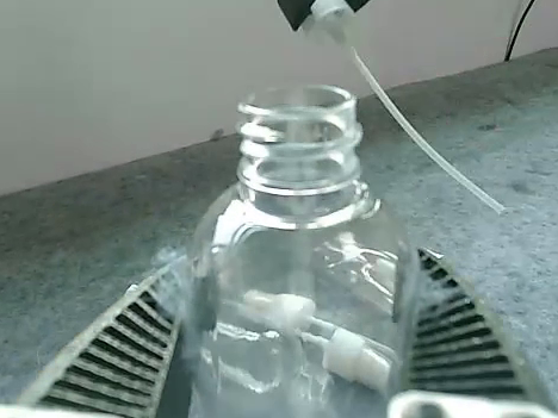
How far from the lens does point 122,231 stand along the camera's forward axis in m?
0.393

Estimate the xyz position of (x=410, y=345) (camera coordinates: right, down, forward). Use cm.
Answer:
(2.4, 2.5, 10.2)

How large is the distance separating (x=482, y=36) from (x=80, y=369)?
63.9 centimetres

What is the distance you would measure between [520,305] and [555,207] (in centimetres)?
11.9

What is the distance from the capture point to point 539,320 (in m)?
0.308

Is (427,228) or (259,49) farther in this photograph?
(259,49)

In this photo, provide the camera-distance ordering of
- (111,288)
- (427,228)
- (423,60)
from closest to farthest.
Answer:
(111,288) → (427,228) → (423,60)

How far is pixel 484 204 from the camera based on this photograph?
41.0 centimetres

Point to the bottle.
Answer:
(299, 209)

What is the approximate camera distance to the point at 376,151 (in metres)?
0.487

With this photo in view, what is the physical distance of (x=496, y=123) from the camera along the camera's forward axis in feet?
1.737

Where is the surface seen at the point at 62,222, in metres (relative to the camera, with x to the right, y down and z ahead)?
(-0.166, 0.010, 0.405)

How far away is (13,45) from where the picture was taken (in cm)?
38.5

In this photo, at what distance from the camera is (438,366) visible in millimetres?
96

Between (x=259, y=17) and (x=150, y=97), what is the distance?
12.2 centimetres

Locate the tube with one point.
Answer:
(420, 142)

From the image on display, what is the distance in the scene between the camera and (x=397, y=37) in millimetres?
566

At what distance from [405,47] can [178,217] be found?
327 mm

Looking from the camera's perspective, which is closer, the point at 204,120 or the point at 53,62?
the point at 53,62
